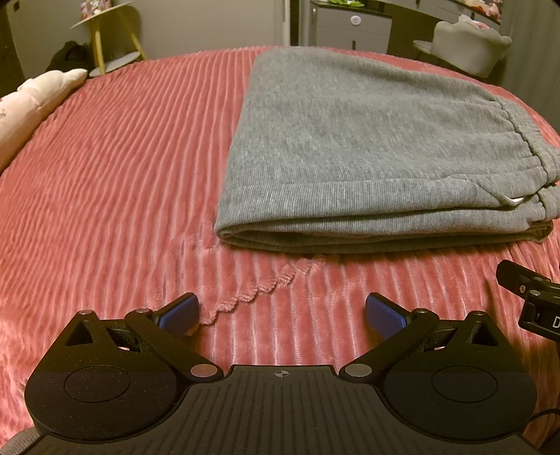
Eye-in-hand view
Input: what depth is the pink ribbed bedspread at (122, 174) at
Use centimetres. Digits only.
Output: 25.0
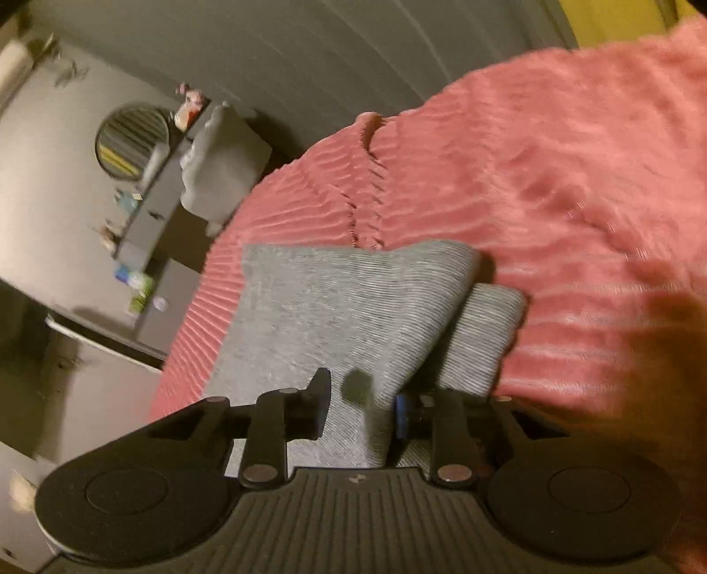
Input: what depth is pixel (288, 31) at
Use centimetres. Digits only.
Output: 79.2
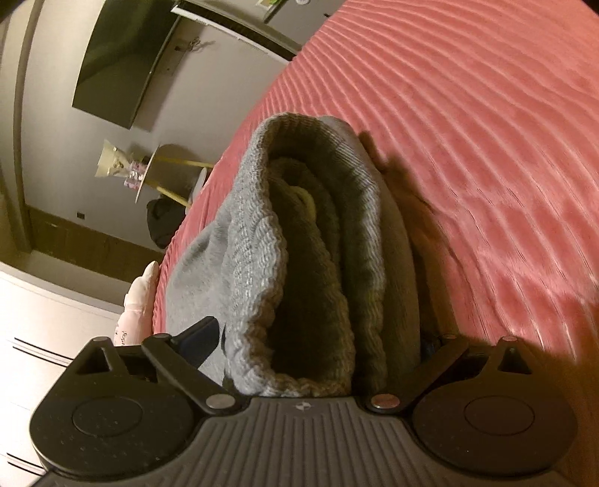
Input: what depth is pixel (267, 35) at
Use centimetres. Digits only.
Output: 120.7
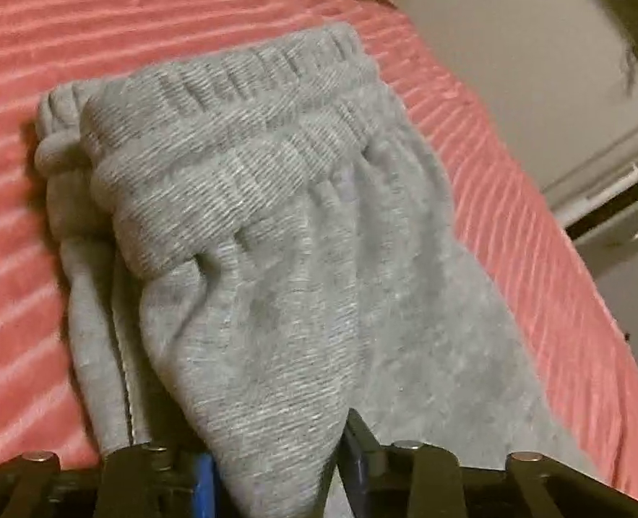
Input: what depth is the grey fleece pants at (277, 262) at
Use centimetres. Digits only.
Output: 14.4
